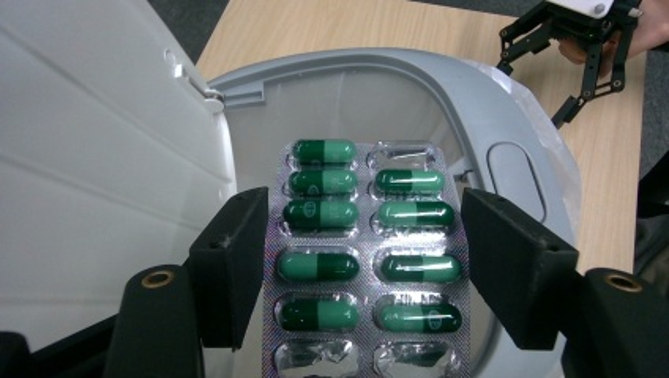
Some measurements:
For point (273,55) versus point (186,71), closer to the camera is point (186,71).
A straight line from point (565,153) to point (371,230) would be 13.9 centimeters long.
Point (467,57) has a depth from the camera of 46.3 centimeters.
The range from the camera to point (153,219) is 13.1 centimeters.
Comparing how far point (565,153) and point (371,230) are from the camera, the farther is point (565,153).
